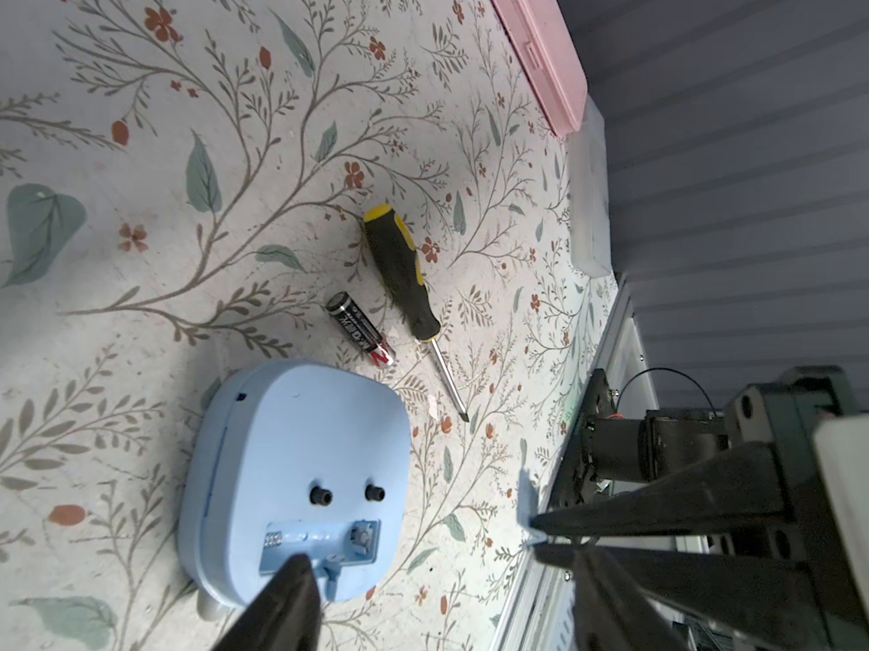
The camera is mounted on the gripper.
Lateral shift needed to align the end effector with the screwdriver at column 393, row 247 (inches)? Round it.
Left: 1 in

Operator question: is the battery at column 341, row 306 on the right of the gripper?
No

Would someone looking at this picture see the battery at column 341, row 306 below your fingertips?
No

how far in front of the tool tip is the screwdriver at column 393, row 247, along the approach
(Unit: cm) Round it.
17 cm

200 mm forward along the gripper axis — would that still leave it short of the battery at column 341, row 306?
No

